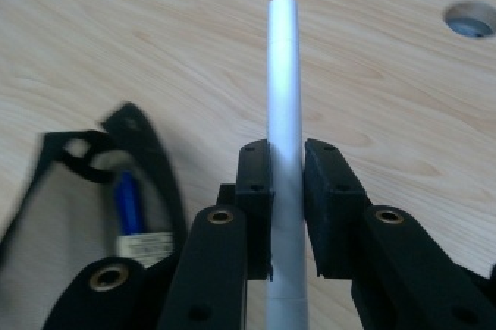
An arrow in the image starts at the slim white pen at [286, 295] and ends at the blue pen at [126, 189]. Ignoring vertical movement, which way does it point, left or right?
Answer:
left
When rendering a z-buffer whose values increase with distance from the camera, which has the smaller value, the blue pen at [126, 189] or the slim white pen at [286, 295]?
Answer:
the slim white pen
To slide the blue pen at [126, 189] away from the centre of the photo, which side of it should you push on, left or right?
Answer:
right
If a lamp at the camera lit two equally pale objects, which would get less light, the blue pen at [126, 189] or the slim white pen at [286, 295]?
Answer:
the blue pen
